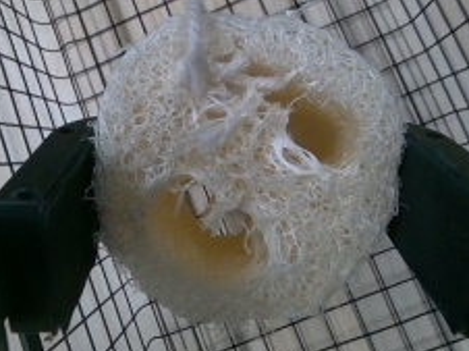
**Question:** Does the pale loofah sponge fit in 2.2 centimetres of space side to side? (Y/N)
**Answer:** N

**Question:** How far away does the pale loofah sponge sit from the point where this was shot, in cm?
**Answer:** Around 7.1 centimetres.

